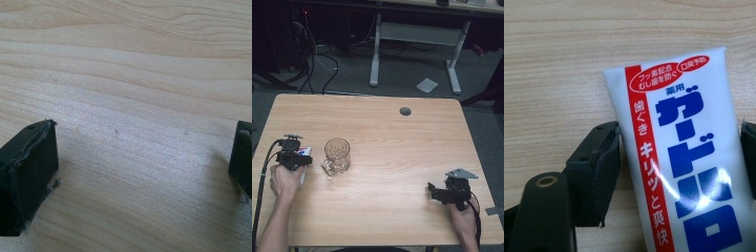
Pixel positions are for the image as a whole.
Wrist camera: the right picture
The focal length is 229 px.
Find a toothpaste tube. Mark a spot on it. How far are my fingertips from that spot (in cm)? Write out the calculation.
Where the fingertips would meet: at (676, 141), depth ≈ 11.4 cm
Toothpaste tube: at (687, 157), depth ≈ 7.3 cm
Forward = object depth - fingertip depth = 7.3 - 11.4 = -4.1 cm
Right of the fingertips ≈ 0.0 cm
Down from the fingertips ≈ 0.3 cm
Total distance = √(forward² + right² + down²) = √((-4.1)² + 0.0² + 0.3²) = 4.1 cm
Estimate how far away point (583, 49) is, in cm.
12.6
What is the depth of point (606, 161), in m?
0.076
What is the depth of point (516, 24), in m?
0.131
